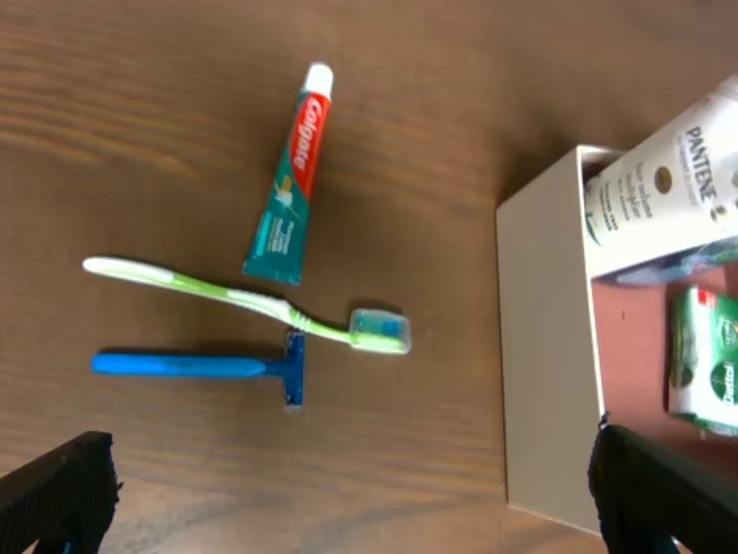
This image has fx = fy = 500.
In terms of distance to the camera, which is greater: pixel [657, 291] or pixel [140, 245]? pixel [657, 291]
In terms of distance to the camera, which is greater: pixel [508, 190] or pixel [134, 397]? pixel [508, 190]
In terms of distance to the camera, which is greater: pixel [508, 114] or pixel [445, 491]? pixel [508, 114]
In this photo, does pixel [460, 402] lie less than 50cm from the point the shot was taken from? Yes.
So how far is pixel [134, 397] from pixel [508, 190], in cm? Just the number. 28
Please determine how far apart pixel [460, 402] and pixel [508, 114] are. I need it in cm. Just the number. 22
